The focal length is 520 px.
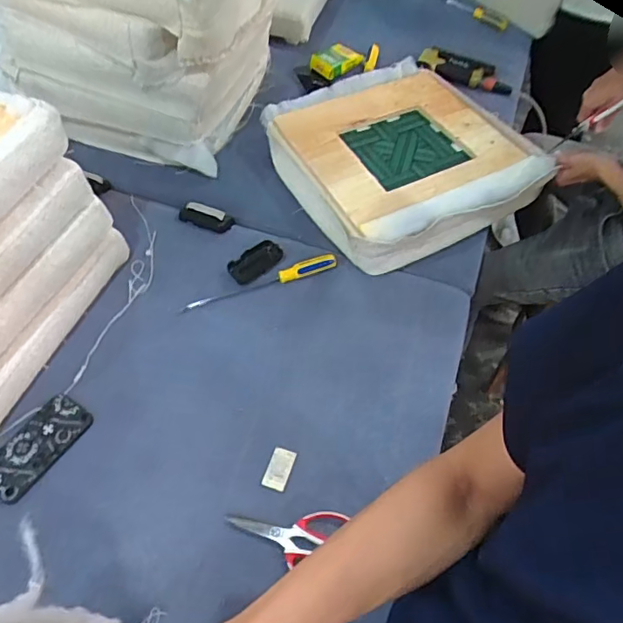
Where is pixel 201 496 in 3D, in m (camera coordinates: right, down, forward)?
(-0.162, 0.274, 0.776)

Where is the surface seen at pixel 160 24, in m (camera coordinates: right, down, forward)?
(-0.264, -0.503, 0.918)

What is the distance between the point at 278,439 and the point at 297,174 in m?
0.57

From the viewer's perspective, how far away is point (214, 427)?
837mm

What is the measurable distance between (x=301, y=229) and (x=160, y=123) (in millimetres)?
369

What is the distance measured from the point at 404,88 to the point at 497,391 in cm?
98.9

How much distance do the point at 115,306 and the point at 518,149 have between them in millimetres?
886

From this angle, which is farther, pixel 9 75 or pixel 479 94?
pixel 479 94

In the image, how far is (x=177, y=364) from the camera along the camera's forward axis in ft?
2.97

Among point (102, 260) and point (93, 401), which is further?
point (102, 260)

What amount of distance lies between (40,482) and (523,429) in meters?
0.70

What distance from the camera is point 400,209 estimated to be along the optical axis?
98.4cm

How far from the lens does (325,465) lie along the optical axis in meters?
0.80

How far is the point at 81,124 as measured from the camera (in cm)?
116.3

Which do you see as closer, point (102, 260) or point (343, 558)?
point (343, 558)

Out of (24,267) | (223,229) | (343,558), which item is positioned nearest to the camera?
(343,558)

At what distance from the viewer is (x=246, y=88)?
4.039 ft

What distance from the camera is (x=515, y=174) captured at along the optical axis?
1049 millimetres

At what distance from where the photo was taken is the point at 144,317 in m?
0.95

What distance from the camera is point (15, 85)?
113.3 centimetres

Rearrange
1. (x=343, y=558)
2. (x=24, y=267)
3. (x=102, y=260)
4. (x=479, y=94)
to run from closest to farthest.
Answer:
(x=343, y=558) → (x=24, y=267) → (x=102, y=260) → (x=479, y=94)

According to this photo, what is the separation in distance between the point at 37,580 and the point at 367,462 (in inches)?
17.92

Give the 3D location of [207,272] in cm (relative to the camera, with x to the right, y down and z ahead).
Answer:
(-20.2, -7.5, 101.3)
